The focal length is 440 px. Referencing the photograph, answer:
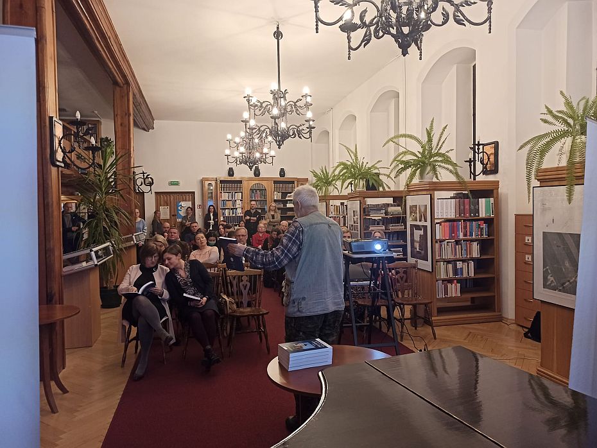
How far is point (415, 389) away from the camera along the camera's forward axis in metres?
1.65

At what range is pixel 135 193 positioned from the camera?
12.6 metres

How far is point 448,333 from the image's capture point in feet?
18.4

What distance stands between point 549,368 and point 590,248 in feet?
6.68

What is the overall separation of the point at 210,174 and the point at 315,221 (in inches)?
450

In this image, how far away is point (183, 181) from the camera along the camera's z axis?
1380cm

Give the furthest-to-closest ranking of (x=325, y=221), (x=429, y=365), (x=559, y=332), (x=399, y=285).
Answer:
(x=399, y=285)
(x=559, y=332)
(x=325, y=221)
(x=429, y=365)

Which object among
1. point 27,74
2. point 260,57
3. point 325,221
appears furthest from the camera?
point 260,57

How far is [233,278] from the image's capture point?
199 inches

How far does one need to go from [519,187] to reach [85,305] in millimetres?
5735

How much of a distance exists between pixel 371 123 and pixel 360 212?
3.83 m

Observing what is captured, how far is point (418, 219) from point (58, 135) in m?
4.61

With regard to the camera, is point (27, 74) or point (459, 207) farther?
point (459, 207)

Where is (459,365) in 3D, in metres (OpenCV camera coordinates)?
(0.69, 0.60, 1.88)

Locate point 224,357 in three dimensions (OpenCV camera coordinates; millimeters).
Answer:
(-792, 1436, 4754)

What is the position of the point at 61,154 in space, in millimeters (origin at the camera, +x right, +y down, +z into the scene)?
(-2290, -672, 4258)

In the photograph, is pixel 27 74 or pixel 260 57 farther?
pixel 260 57

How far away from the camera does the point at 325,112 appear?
13.6m

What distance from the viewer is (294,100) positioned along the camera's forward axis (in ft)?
37.5

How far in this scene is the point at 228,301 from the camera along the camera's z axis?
494 cm

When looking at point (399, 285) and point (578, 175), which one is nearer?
point (578, 175)

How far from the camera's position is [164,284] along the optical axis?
4652mm

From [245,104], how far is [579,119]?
30.3ft
